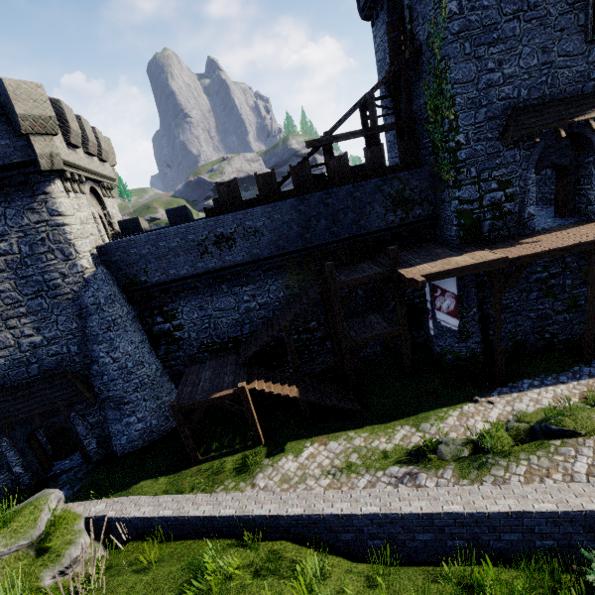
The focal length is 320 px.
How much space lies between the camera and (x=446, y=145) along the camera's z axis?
583 inches

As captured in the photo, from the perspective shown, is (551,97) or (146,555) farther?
(551,97)

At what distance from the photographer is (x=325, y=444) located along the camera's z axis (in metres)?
13.7

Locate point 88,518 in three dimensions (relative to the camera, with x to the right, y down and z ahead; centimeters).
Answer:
(-492, 518, 753)

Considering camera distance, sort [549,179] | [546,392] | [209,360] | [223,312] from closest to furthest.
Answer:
[546,392] < [209,360] < [223,312] < [549,179]

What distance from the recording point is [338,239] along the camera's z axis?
55.9 ft

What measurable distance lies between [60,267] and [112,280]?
2.18 metres

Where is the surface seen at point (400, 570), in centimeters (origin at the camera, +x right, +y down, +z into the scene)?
(185, 494, 589)

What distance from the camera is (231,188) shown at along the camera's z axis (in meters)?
16.6

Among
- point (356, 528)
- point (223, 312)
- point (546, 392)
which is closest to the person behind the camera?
point (356, 528)

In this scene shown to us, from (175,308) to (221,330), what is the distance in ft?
9.36

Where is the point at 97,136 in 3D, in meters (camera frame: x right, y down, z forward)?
(-12.07, -9.74, 18.79)

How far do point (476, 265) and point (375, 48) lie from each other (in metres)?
17.3

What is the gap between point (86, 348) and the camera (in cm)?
1538

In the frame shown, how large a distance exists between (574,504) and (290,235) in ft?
46.1

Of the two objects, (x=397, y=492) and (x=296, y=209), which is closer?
(x=397, y=492)

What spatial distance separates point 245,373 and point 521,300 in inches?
554

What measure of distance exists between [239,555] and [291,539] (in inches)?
47.1

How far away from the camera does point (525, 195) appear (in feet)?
49.3

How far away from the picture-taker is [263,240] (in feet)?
54.5

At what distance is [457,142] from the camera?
46.9 ft

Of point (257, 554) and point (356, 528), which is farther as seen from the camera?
point (356, 528)

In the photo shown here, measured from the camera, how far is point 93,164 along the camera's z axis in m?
18.0
